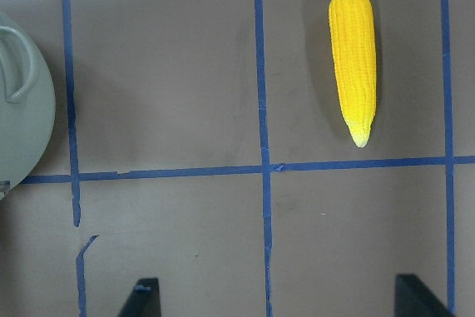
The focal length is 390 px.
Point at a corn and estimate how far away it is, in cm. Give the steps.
Pixel: (350, 7)
Endpoints: (335, 69), (375, 64)
Size in the image = √((375 - 335)² + (69 - 64)²) = 40 px
Actual size ≈ 4.6 cm
Depth = focal length × actual size / size in the image = 390 × 4.6 / 40 = 44.8 cm
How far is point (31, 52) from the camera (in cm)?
36.4
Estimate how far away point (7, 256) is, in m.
0.496
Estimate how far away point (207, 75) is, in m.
0.487
